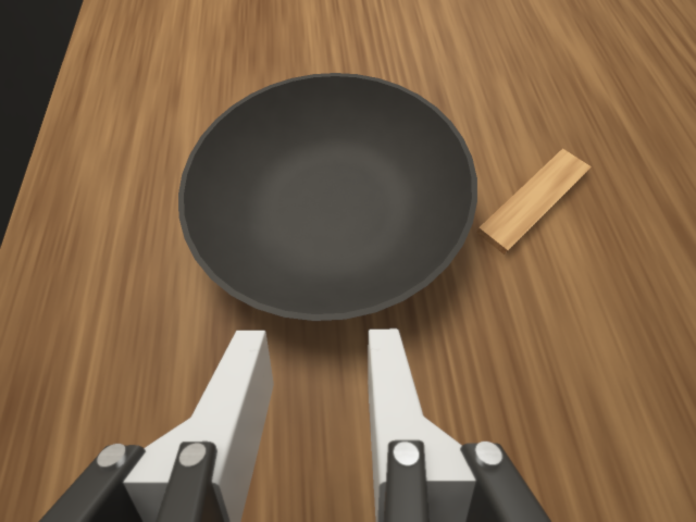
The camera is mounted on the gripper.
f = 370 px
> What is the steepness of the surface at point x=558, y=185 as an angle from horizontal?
roughly 0°
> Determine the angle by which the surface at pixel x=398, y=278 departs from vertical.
roughly 45°
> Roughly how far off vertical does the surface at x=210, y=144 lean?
roughly 28°
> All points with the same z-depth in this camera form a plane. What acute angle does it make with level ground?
roughly 25°
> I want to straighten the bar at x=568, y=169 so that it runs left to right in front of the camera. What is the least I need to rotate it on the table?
roughly 43°
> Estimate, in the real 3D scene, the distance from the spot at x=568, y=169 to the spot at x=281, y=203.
roughly 18 cm
